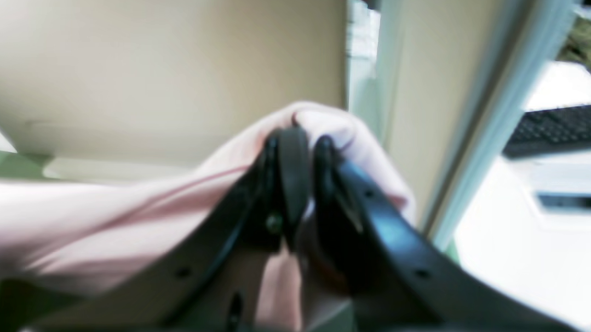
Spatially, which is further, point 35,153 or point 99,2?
point 35,153

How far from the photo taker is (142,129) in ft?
1.882

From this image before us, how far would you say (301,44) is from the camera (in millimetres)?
397

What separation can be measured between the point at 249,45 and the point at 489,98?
0.345 meters

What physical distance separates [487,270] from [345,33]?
400 millimetres

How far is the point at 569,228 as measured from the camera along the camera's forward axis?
1.594 ft

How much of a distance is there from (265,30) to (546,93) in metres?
0.778

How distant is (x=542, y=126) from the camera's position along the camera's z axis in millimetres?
658

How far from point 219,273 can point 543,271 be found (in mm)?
557

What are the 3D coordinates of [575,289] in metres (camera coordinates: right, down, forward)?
(0.406, 0.180, 0.413)

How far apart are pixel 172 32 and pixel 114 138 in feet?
0.952

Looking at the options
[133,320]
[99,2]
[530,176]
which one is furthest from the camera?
[530,176]

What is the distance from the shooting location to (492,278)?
1.415 feet

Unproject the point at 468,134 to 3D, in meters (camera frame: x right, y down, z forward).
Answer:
(0.089, -0.016, 0.151)

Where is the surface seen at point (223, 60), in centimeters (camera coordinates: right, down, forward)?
(-10.3, -15.2, 43.7)

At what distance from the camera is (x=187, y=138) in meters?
0.571

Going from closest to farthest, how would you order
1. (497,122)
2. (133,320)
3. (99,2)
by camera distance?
1. (133,320)
2. (497,122)
3. (99,2)

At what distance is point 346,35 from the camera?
377 millimetres

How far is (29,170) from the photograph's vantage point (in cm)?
64.4

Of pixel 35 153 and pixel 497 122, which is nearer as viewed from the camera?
pixel 497 122

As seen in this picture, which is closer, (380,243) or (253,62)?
(380,243)

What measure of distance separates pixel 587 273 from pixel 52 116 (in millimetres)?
955

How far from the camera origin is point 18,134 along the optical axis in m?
0.642
